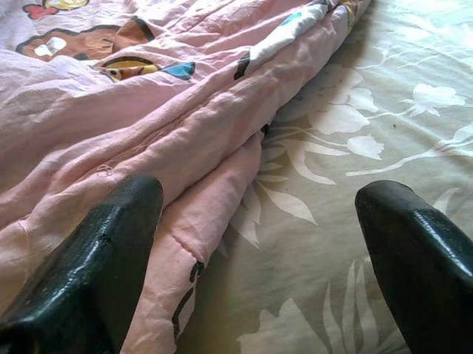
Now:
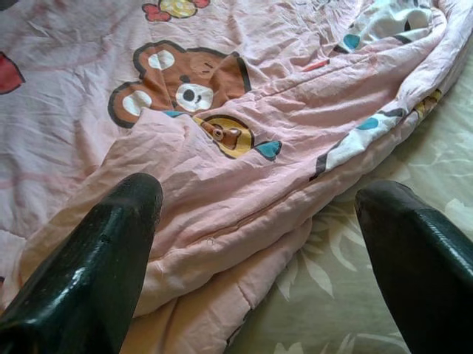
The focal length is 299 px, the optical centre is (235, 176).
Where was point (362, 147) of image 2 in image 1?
[291, 36]
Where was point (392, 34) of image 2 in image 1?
out of view
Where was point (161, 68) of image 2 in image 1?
[51, 53]
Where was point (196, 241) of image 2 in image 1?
[81, 177]
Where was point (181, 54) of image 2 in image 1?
[73, 37]
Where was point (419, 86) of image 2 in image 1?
out of view
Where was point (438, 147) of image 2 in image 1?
[382, 47]
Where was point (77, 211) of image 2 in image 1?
out of view
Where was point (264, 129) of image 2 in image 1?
[172, 60]
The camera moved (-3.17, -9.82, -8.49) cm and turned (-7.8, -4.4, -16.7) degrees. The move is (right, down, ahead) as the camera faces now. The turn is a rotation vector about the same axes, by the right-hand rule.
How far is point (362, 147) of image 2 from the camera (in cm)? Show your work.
Same point in image 1: (291, 36)
Lens distortion: small
Without the rotation = (291, 36) rotated by (7.8, 4.4, 16.7) degrees = (368, 8)
Parallax in y = 8 - 147 = -139 px
Pixels from centre = 8 - 176 = -168 px
Depth = (focal length * move down - pixels from centre * move ahead) / parallax = (299 * (-9.82) - (-168) * (-8.49)) / (-139) = (-2936.18 - 1426.32) / (-139) = -4362.5 / (-139) = 31.4 cm
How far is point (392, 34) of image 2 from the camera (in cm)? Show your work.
Same point in image 1: out of view, so can't triangulate
Depth by eye ≈ 45.6 cm
